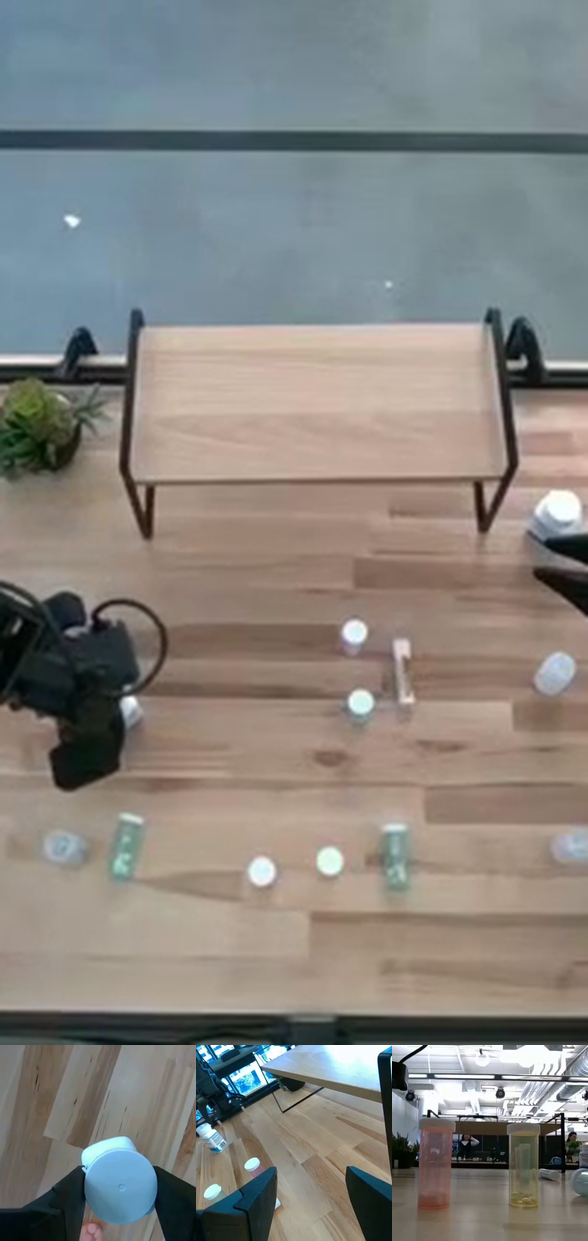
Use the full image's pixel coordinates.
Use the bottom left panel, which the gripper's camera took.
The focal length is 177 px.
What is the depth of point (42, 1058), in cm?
16.8
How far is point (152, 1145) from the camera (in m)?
0.176
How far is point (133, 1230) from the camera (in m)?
0.176
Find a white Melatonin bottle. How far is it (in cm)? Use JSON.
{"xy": [118, 1183], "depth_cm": 8.8}
